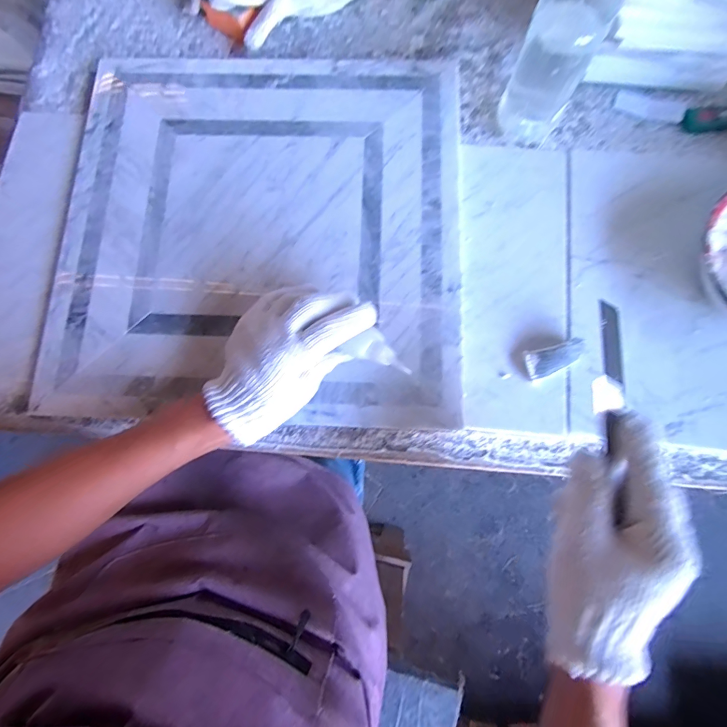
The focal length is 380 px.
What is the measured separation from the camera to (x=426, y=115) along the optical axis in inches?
15.97

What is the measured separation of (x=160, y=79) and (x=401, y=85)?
267 millimetres

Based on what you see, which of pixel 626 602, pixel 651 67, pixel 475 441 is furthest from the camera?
pixel 651 67

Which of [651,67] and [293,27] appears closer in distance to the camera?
[651,67]

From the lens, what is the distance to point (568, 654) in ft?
0.734

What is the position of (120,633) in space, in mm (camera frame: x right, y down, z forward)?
(-198, 221, 312)

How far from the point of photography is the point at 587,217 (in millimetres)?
395

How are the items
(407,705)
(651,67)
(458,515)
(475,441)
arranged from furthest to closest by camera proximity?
(458,515)
(407,705)
(651,67)
(475,441)

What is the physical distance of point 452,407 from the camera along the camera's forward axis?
347 mm

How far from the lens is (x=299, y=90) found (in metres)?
0.419

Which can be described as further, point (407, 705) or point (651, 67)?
point (407, 705)

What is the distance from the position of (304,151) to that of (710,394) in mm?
463

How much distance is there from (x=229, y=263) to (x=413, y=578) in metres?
1.017

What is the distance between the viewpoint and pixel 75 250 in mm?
383

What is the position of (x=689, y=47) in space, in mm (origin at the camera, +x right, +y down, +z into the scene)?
(320, -311, 376)

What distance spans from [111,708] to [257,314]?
29.0 cm

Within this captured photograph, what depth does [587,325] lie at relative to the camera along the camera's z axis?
374 millimetres

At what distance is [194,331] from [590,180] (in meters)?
0.434

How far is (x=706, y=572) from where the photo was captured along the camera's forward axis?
1.109 metres

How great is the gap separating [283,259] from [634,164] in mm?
391

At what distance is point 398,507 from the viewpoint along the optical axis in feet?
3.591

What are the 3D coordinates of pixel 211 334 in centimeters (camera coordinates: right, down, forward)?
(-14.5, -2.7, 36.4)

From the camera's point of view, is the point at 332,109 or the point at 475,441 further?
the point at 332,109
